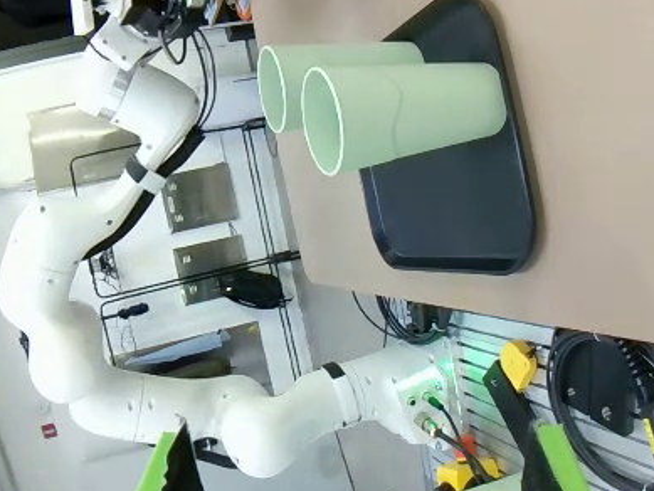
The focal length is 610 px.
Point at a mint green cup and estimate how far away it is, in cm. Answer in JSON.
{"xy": [369, 116], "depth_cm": 43.8}
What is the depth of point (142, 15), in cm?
63.8
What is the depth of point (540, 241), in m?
0.503
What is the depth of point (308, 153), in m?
1.020
